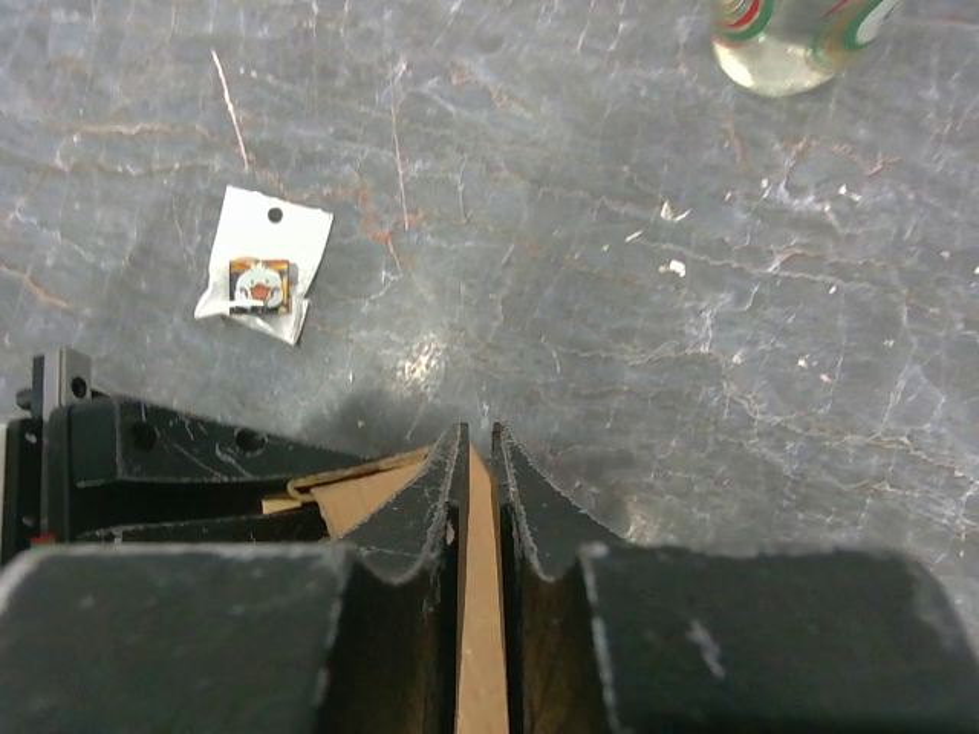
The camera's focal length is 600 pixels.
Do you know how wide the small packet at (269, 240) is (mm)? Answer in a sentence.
The span of the small packet at (269, 240) from edge to edge is 50 millimetres.
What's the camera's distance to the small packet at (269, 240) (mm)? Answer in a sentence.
The z-distance from the camera to the small packet at (269, 240) is 284 millimetres.
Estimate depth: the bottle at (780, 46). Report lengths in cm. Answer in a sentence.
From the viewpoint of this photo, the bottle at (780, 46) is 21.6 centimetres away.
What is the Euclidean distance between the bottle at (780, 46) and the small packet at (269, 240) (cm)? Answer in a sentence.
In the real scene, the bottle at (780, 46) and the small packet at (269, 240) are separated by 22.9 centimetres, point to point.
